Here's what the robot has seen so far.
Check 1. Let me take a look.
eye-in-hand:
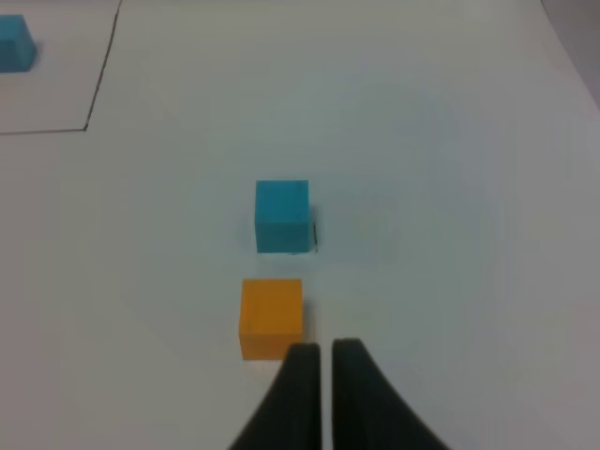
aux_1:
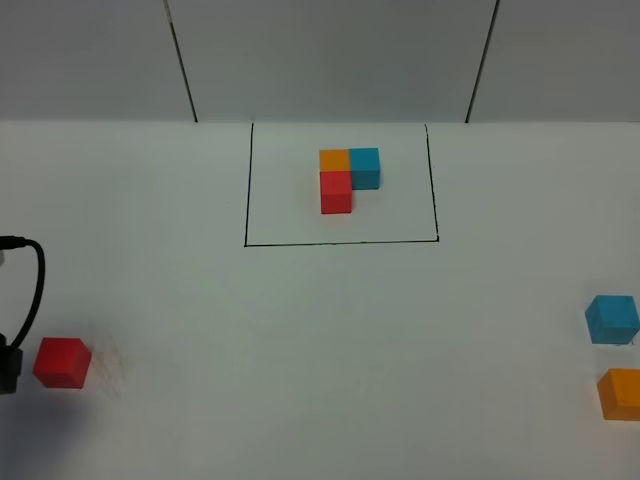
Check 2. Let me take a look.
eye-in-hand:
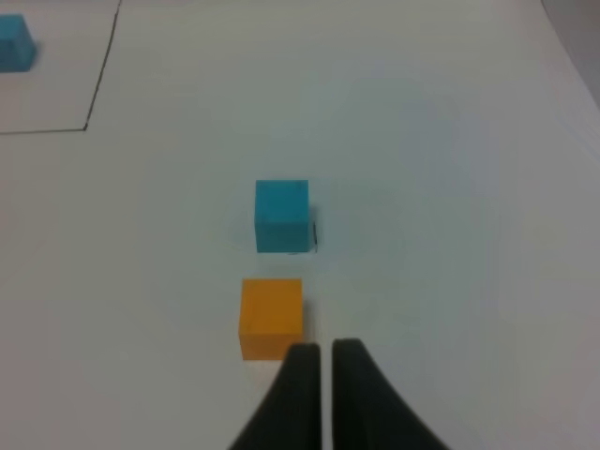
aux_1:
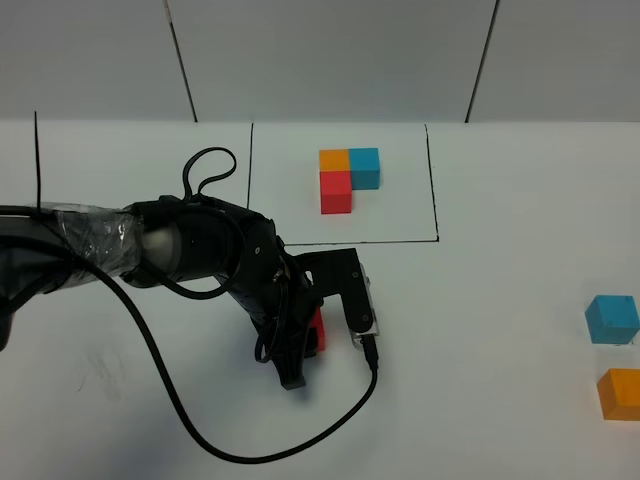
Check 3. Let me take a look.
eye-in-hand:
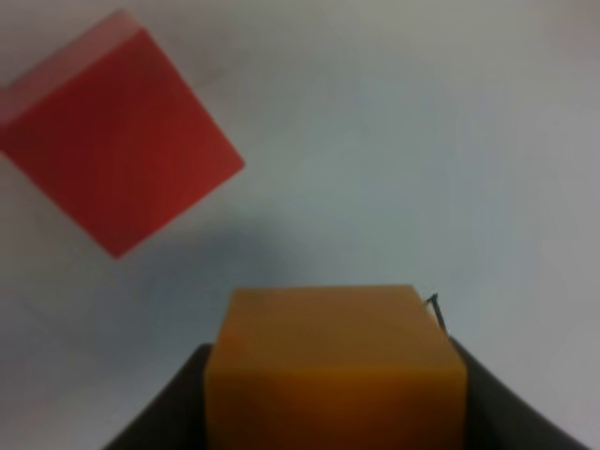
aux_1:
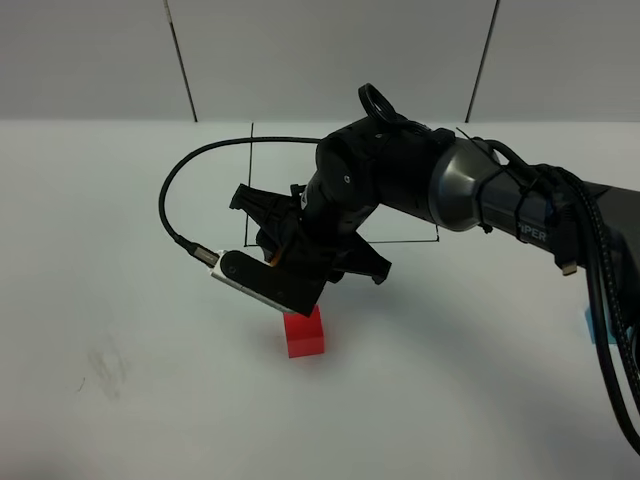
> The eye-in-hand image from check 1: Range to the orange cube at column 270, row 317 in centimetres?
Looks like 36.6 cm.
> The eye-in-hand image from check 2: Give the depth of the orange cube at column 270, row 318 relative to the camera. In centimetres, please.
About 36.5 cm from the camera.
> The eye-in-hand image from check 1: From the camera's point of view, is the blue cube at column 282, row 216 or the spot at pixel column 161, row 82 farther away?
Looks like the spot at pixel column 161, row 82.
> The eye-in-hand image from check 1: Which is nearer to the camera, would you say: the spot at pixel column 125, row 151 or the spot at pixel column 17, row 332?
Closer: the spot at pixel column 17, row 332
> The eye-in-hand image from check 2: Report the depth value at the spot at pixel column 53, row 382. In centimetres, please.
I'd estimate 37.5 cm.
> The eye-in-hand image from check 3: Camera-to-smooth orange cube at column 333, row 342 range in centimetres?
About 10.0 cm.
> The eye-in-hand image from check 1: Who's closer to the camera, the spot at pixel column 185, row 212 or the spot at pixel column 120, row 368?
The spot at pixel column 120, row 368 is closer.
